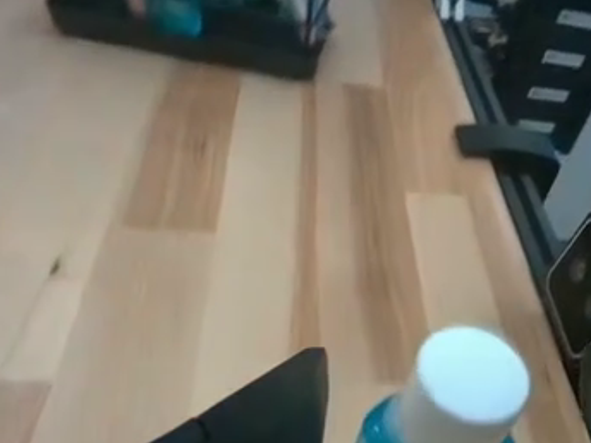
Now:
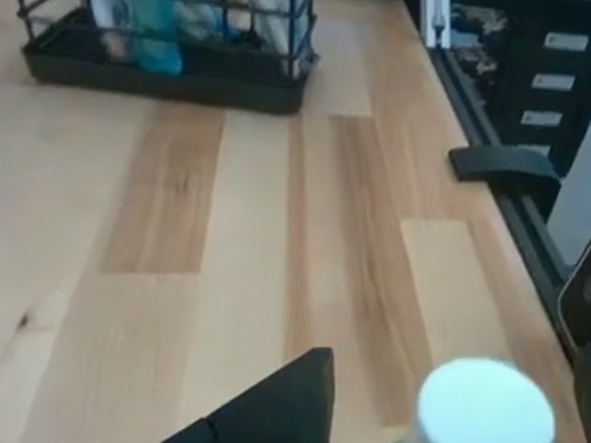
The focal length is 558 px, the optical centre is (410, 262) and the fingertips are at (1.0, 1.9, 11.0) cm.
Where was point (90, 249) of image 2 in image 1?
[113, 205]
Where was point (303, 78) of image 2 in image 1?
[318, 45]
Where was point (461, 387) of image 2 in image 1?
[453, 352]
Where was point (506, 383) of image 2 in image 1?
[493, 350]
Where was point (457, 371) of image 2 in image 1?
[451, 339]
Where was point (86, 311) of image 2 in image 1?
[112, 263]
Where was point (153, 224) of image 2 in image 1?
[173, 183]
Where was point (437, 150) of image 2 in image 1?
[444, 124]
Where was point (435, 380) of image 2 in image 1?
[430, 345]
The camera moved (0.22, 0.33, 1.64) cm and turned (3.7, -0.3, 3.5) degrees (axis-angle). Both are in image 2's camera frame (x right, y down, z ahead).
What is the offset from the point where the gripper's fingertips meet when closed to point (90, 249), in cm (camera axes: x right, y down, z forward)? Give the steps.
Same point in image 1: (113, 205)
Lens distortion: small
Without the rotation = (113, 205) rotated by (-3.7, 0.3, -3.5) degrees = (116, 259)
Shift in x = 116 − 90 = 26 px
Pixels from centre = 116 − 410 = -294 px
Depth = (focal length × move right − pixels from centre × move ahead) ÷ shift = (558 × 0.22 − (-294) × 1.64) ÷ 26 = (122.76 − (-482.16)) ÷ 26 = 604.92 ÷ 26 = 23.3 cm
Right of the camera = (x − centre x) × depth ÷ focal length = (90 − 410) × 23.3 ÷ 558 = -13.4 cm
Down from the camera = (y − centre y) × depth ÷ focal length = (249 − 262) × 23.3 ÷ 558 = -0.5 cm
Offset = (right, down, depth) − fingertips = (-13.4, -0.5, 23.3) − (1.0, 1.9, 11.0) = (-14.4, -2.4, 12.3) cm
Is that point where the fingertips would close? no
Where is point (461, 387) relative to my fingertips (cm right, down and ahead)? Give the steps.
Same point in image 1: (453, 352)
Lens distortion: small
Without the rotation = (453, 352) rotated by (-3.7, 0.3, -3.5) degrees = (463, 387)
Shift in x = 463 − 461 = 2 px, too small to triangulate
Depth by eye ≈ 9.0 cm
Right of the camera = (x − centre x) × depth ÷ focal length = (461 − 410) × 9.0 ÷ 558 = 0.8 cm
Down from the camera = (y − centre y) × depth ÷ focal length = (387 − 262) × 9.0 ÷ 558 = 2.0 cm
Offset = (right, down, depth) − fingertips = (0.8, 2.0, 9.0) − (1.0, 1.9, 11.0) = (-0.2, 0.1, -2.0) cm
Is that point where the fingertips would close? yes
